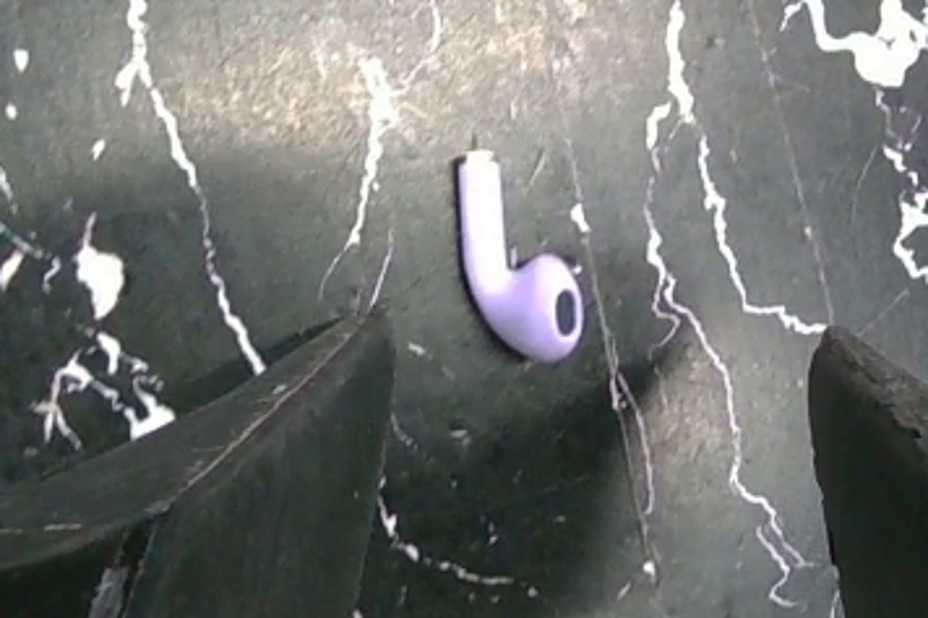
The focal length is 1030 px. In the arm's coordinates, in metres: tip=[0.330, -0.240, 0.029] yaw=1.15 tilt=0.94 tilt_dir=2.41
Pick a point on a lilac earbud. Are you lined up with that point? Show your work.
Lilac earbud: pixel (530, 303)
Where the gripper would land, going straight down: (583, 344)
Error right in the image ≈ -0.010 m
Error up in the image ≈ 0.007 m
Image right, in the arm's axes = (cos(yaw), sin(yaw)) = (cos(1.15), sin(1.15)) = (0.408, 0.913)
Image up, in the arm's axes = (-sin(yaw), cos(yaw)) = (-0.913, 0.408)
Move = error right * image right + error up * image up = -0.010 * (0.408, 0.913) + 0.007 * (-0.913, 0.408) = (-0.010, -0.006) m
Target = tip + move = (0.330, -0.240) + (-0.010, -0.006) = (0.320, -0.246) m
Length of the move = sqrt((-0.010)^2 + (-0.006)^2) = 0.012 m
Lined up (within 0.02 m)? 0.012 < 0.02, so yes
